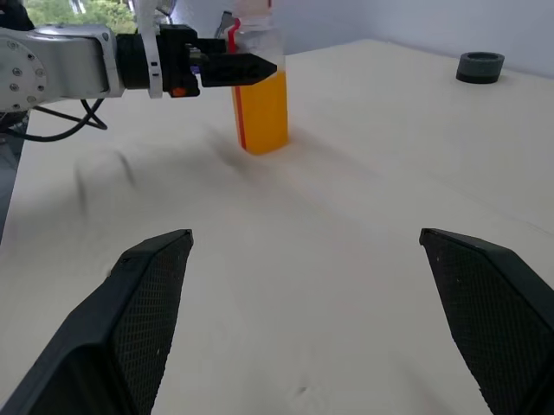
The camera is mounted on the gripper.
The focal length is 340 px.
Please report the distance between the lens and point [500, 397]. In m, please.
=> 0.068 m
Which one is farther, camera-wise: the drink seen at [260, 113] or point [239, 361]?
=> the drink seen at [260, 113]
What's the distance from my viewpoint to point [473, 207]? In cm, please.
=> 30.6 cm
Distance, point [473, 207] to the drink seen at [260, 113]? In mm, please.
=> 231 mm
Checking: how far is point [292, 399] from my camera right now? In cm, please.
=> 18.8 cm
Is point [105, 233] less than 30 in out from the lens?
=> yes
